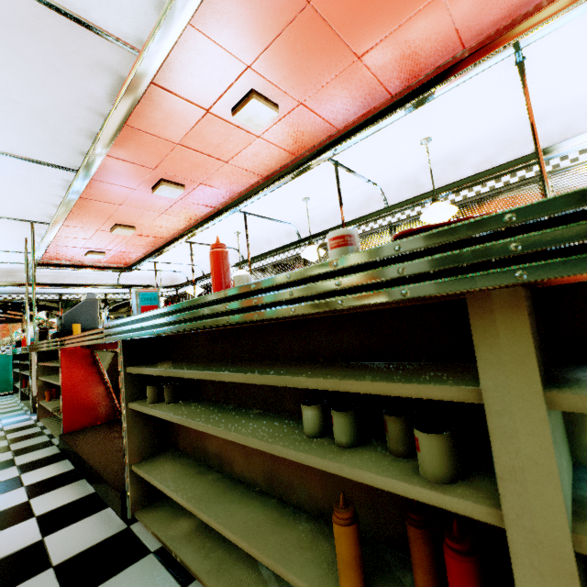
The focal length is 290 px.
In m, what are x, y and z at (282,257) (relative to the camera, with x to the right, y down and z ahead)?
(-0.25, -0.84, 6.83)

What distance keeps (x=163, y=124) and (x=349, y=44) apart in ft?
6.37

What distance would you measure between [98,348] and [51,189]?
7.54 feet

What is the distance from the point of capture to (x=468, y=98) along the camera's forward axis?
3020 millimetres

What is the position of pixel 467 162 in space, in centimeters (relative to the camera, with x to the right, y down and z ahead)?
(243, -183, 411)

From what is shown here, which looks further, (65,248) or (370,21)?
(65,248)

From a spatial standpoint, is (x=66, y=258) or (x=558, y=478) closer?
(x=558, y=478)

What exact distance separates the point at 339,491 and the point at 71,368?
3.40 metres

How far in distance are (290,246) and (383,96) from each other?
3.76 m

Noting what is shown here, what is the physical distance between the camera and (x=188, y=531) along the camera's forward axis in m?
1.51

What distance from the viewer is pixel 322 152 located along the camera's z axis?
141 inches

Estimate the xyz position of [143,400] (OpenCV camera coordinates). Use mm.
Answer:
(-933, 664, 1825)

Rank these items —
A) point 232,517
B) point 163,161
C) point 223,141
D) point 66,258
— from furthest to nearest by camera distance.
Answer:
point 66,258
point 163,161
point 223,141
point 232,517

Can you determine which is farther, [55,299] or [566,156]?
[55,299]

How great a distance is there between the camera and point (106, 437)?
2.83 meters

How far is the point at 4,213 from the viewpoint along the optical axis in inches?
170

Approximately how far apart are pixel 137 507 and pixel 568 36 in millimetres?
4716

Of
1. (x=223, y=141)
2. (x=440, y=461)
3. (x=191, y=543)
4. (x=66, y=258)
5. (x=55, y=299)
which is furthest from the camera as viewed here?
(x=55, y=299)

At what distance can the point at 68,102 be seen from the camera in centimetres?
250

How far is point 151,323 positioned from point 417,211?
4590 mm

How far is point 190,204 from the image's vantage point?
4977 mm

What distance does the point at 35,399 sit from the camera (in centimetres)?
506

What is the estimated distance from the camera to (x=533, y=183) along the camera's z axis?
373 cm
